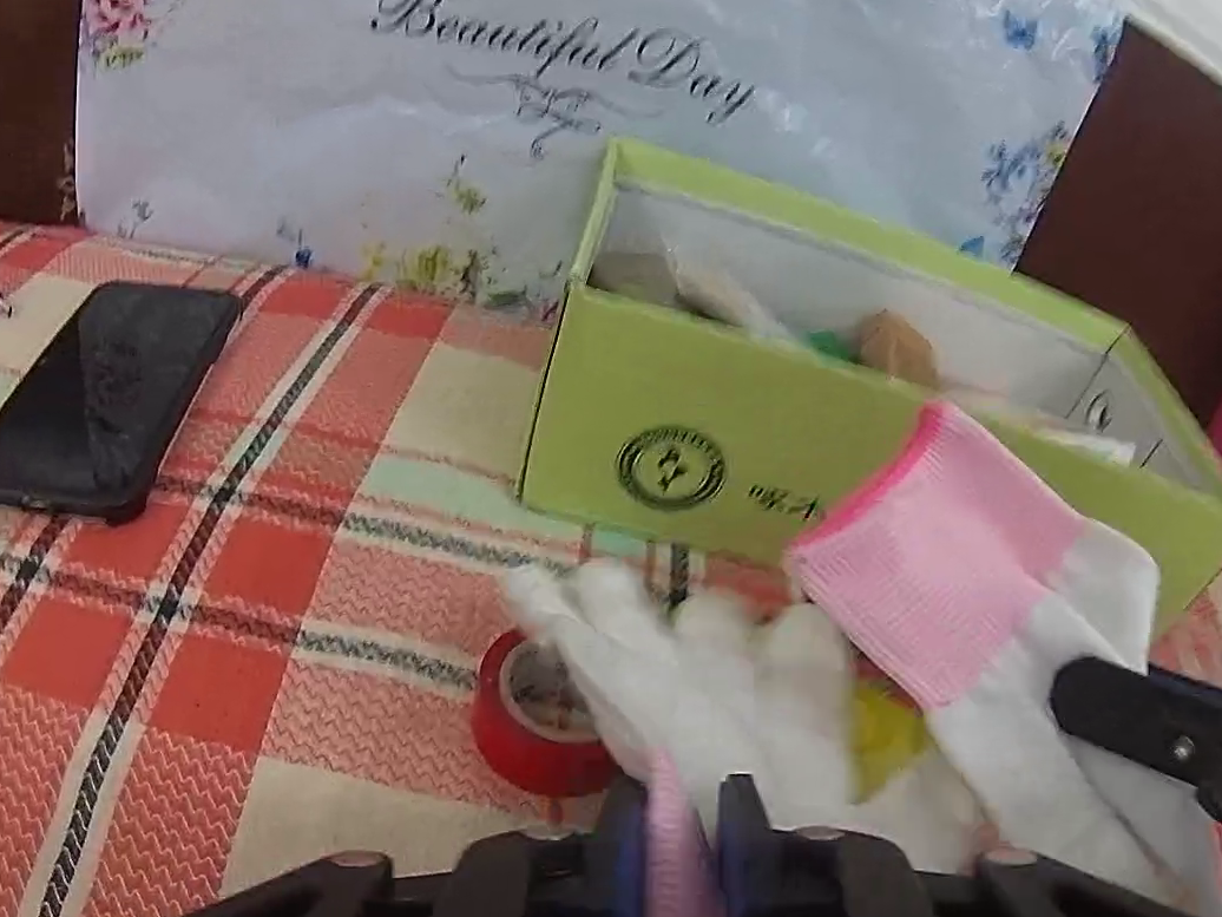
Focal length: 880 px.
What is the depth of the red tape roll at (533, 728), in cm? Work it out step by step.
True size: about 4.5 cm
Opposite edges: (487, 647), (568, 797)
Size in the image = sqrt((568 - 487)^2 + (797 - 647)^2) = 170 px
Distance from the camera = focal length * true size / size in the image = 880 * 4.5 / 170 = 23.3 cm
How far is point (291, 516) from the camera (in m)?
0.261
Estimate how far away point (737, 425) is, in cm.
27.4
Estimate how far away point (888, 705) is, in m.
0.202
